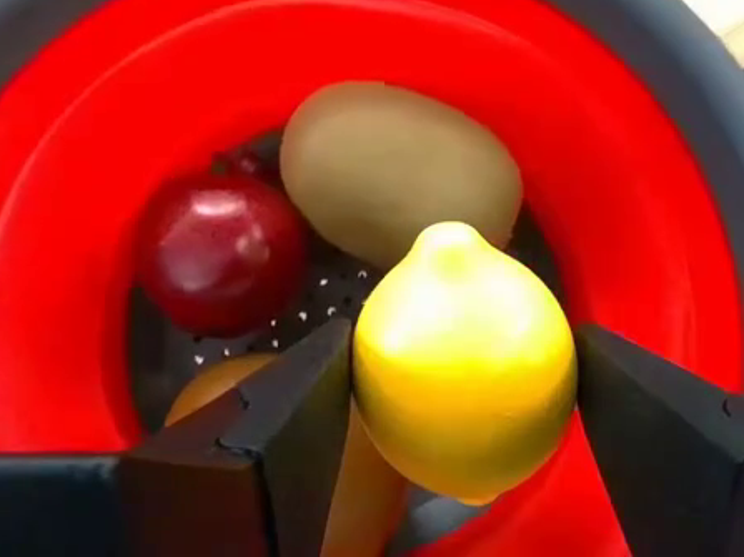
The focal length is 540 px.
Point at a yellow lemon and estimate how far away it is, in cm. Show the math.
Position in the image: (465, 364)
Opposite edges: (371, 292), (555, 446)
Apparent size = sqrt((555 - 371)^2 + (446 - 292)^2) = 240 px
Real size ≈ 4.1 cm
Distance = focal length * real size / apparent size = 540 * 4.1 / 240 = 9.2 cm
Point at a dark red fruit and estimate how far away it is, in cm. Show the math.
Position in the image: (220, 260)
Opposite edges: (135, 254), (303, 254)
Apparent size = 303 - 135 = 168 px
Real size ≈ 4.2 cm
Distance = focal length * real size / apparent size = 540 * 4.2 / 168 = 13.5 cm
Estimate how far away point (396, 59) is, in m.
0.148
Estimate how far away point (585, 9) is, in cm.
12.7
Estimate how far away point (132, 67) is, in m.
0.133
